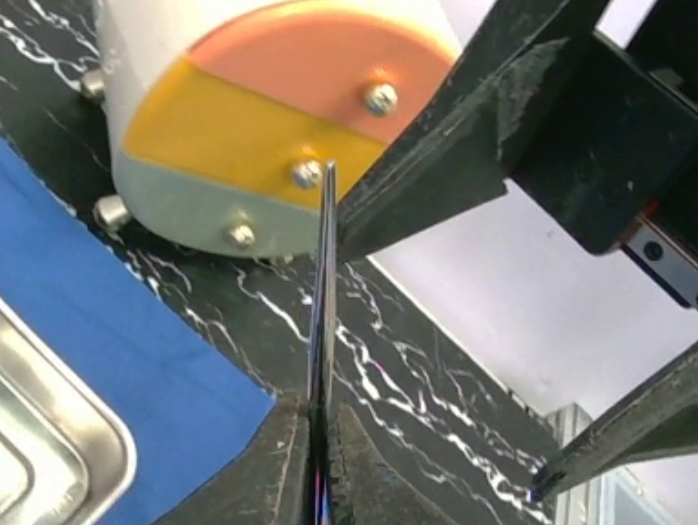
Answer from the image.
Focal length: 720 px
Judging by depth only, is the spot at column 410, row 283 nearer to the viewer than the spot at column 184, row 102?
no
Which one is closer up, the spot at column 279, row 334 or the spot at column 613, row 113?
the spot at column 613, row 113
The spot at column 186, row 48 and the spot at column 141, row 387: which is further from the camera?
the spot at column 141, row 387
